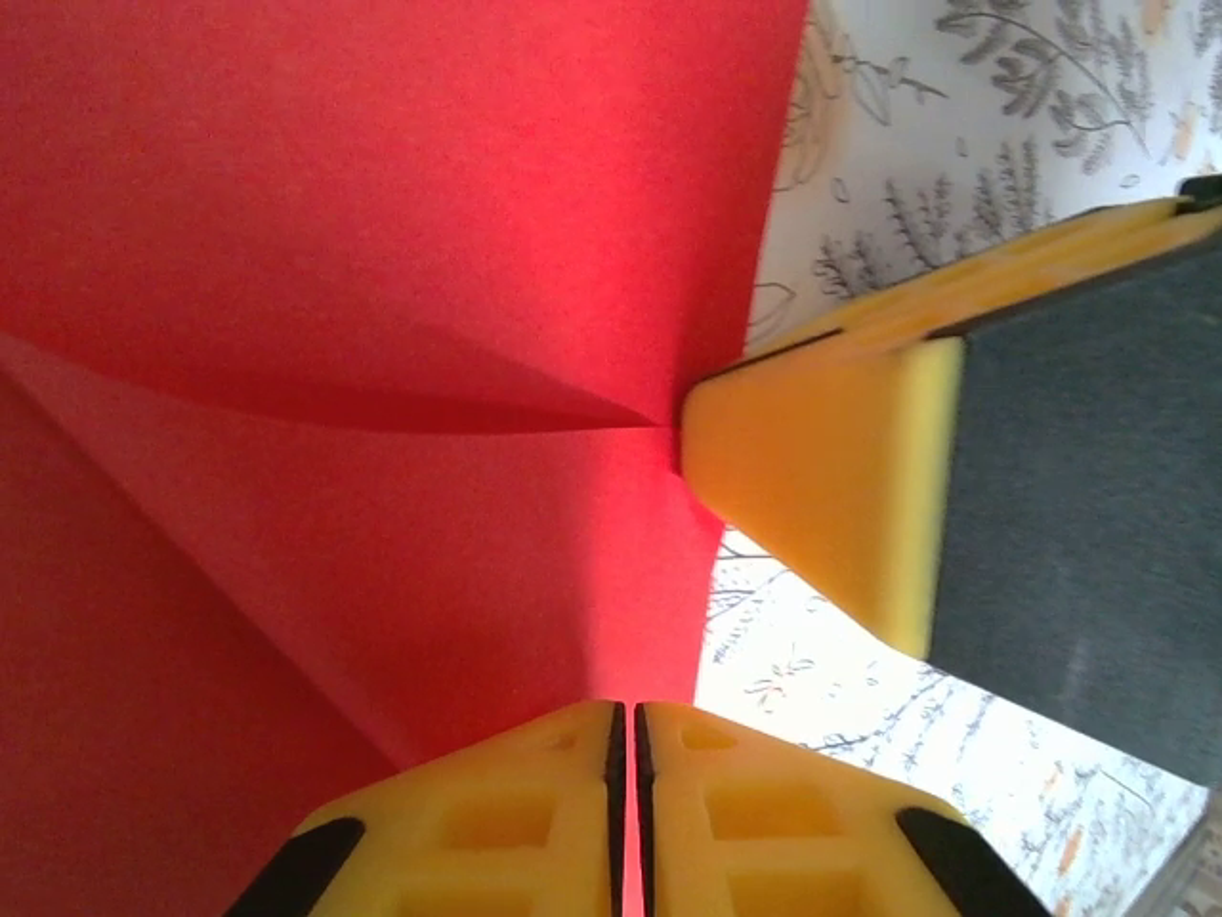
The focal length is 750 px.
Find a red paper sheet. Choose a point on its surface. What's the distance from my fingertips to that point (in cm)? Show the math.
Where the fingertips would meet: at (631, 732), depth ~ 9.4 cm
Red paper sheet: at (371, 281), depth ~ 7.2 cm
Forward = object depth - fingertip depth = 7.2 - 9.4 = -2.2 cm
Right of the fingertips ~ -2.6 cm
Down from the fingertips ~ -5.2 cm
Total distance = sqrt(forward**2 + right**2 + down**2) = sqrt((-2.2)**2 + (-2.6)**2 + (-5.2)**2) = 6.2 cm
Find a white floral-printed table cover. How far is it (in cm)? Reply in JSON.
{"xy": [957, 125], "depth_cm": 13.3}
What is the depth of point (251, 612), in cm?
7.2
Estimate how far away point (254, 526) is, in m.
0.070
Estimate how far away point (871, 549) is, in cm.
7.9
